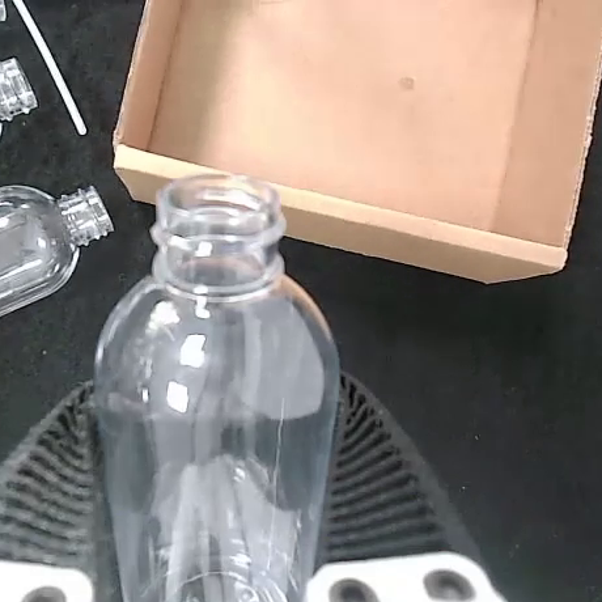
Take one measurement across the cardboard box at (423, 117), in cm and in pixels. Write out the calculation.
Real size ≈ 15.4 cm
Edge pixels: (131, 66), (587, 147)
Size in the image = √((587 − 131)² + (147 − 66)²) = 463 px
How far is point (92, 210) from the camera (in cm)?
21.9
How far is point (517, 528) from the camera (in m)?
0.246
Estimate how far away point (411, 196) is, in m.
0.246
